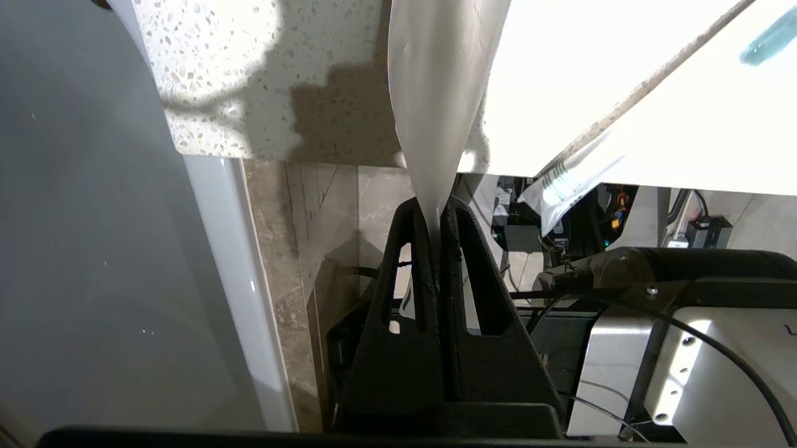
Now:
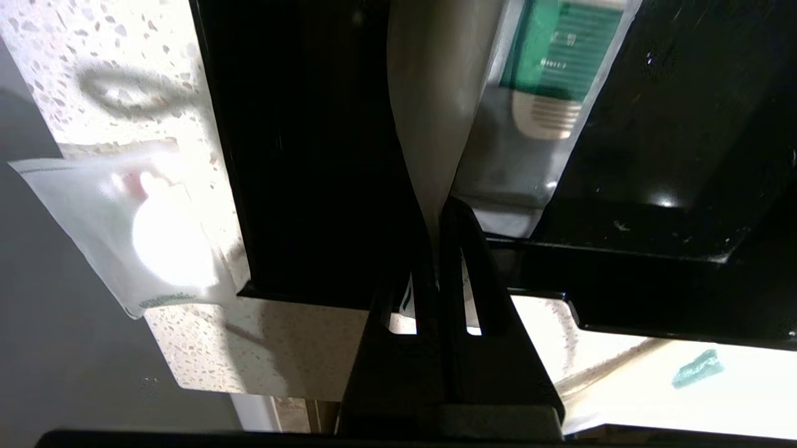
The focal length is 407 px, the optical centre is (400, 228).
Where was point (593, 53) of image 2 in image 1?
out of view
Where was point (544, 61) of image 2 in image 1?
out of view
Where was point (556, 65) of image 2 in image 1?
out of view
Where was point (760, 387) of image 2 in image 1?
out of view
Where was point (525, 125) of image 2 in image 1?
out of view
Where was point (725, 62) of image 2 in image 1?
out of view
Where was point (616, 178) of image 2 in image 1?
out of view
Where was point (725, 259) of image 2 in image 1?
out of view
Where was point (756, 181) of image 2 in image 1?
out of view
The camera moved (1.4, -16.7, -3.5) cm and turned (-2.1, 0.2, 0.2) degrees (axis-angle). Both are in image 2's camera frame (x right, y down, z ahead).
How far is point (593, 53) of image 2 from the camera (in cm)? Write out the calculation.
Same point in image 1: out of view, so can't triangulate
Depth by eye ~ 12.8 cm
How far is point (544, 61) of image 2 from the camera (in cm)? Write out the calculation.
Same point in image 1: out of view, so can't triangulate
Depth by eye ~ 13.1 cm
